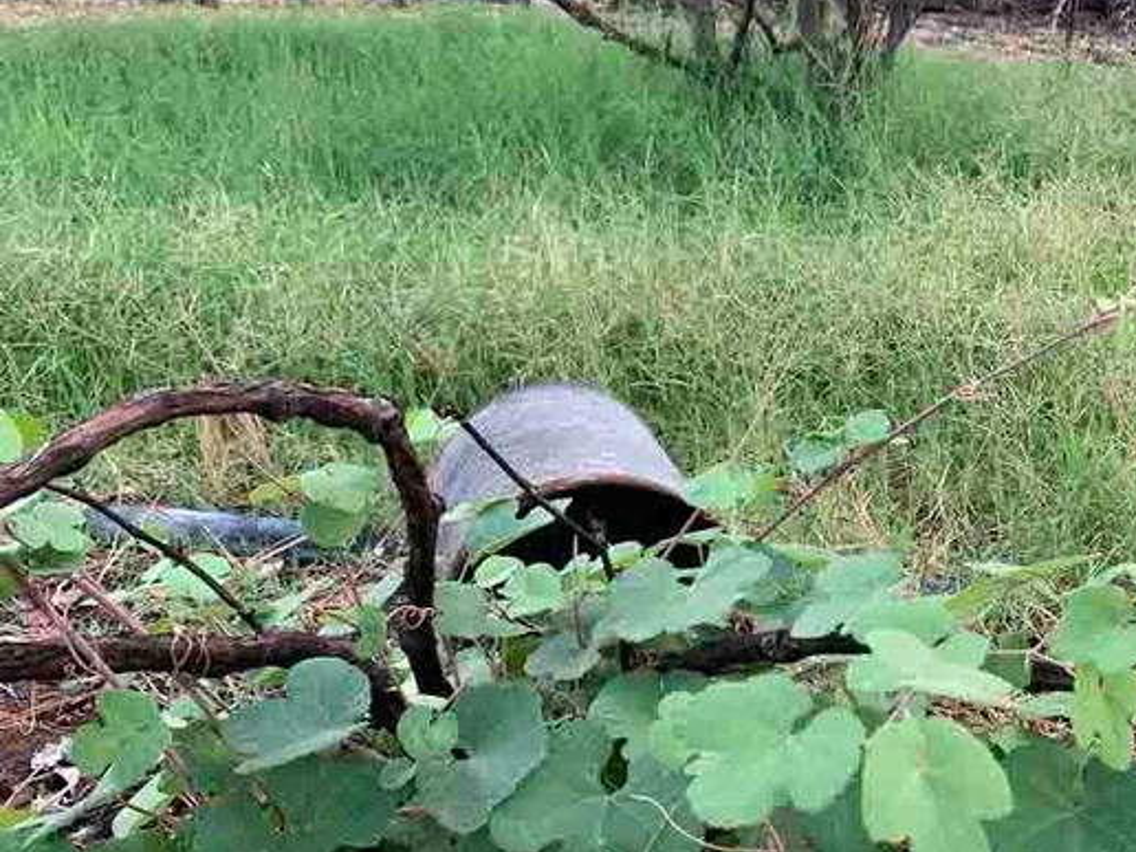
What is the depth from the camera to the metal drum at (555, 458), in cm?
156.8
